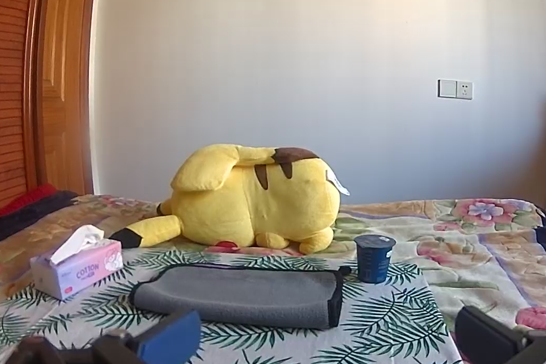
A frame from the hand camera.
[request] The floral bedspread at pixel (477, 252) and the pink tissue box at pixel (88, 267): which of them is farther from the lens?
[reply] Probably the floral bedspread.
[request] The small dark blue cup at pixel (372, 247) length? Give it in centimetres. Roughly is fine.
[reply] Roughly 8 cm at its longest.
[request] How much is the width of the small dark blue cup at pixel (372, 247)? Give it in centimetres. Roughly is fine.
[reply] My estimate is 5 cm.
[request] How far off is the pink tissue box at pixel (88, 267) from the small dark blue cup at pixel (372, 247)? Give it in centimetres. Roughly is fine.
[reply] Estimated: 47 cm.
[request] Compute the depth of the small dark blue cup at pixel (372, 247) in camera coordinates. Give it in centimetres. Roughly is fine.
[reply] Depth: 61 cm.
